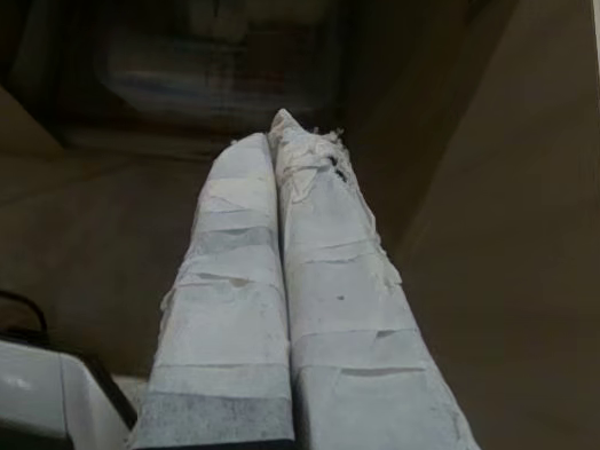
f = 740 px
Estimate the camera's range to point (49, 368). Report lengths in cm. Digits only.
88
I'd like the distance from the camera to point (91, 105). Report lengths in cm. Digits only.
106
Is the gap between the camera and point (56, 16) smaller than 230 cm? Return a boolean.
true
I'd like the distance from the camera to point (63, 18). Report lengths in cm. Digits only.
103
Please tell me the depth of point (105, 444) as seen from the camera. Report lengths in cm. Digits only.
88
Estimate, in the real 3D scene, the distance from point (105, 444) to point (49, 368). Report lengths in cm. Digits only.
11
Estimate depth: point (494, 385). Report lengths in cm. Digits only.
43
